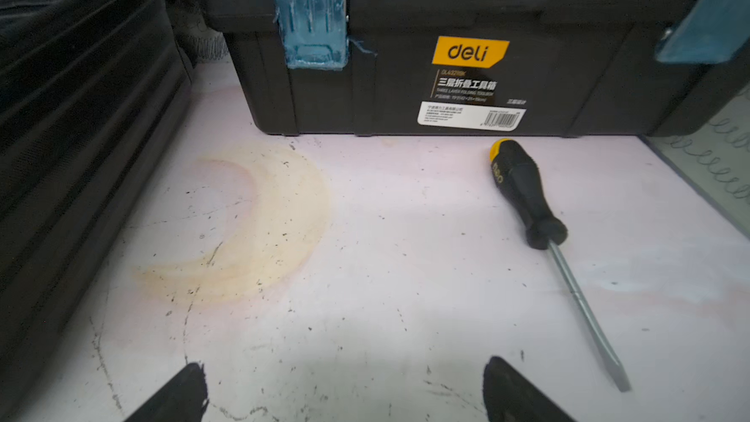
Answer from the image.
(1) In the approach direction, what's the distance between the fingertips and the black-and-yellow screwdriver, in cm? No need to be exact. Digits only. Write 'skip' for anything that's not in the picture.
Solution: 12
